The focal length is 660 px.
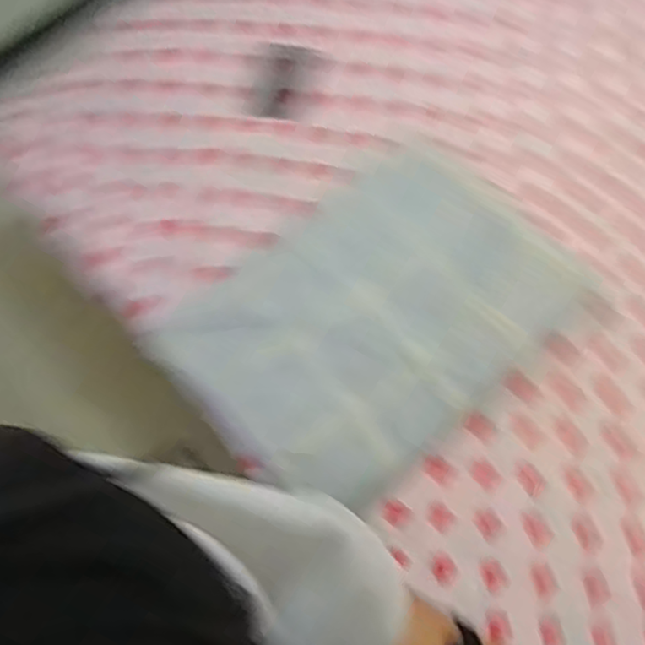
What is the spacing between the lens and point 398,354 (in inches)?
41.67

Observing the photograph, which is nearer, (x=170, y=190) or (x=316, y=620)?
(x=316, y=620)

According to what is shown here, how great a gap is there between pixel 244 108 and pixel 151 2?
0.29 meters

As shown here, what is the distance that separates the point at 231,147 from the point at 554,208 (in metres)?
0.62

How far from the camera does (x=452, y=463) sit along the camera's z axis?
1.07 m

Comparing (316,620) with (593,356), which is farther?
(593,356)

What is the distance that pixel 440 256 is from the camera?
113.1cm

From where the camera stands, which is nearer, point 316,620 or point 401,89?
point 316,620

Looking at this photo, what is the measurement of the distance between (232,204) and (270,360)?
0.34 meters

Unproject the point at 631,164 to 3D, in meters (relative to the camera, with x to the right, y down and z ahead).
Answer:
(0.587, -0.295, 1.241)

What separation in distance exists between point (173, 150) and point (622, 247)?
85.5 centimetres

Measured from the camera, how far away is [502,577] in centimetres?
102.0

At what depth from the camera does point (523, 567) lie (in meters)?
1.02

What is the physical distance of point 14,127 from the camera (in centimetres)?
138.1

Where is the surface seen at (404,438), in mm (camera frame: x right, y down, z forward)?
(134, 189, 1047)

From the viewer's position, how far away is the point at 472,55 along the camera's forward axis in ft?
4.64

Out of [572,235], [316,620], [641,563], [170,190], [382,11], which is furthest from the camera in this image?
[382,11]

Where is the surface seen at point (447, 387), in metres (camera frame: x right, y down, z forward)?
(0.205, 0.108, 1.063)

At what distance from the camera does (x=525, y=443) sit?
107.7 centimetres

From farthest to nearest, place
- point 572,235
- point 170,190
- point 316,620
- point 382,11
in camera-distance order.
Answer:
1. point 382,11
2. point 170,190
3. point 572,235
4. point 316,620

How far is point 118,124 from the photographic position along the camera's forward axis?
4.347 feet

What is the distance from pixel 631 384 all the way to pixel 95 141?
3.565 feet

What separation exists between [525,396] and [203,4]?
0.99m
